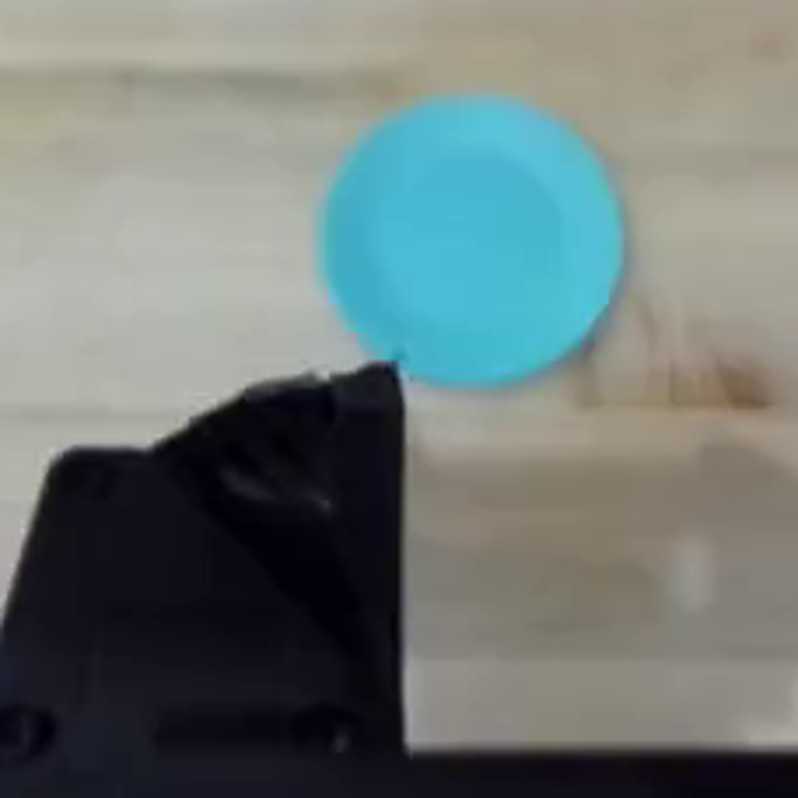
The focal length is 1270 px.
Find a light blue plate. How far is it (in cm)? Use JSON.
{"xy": [470, 225], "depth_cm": 48.9}
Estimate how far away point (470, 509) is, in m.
0.471
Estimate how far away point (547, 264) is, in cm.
48.4
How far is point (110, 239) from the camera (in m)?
0.496
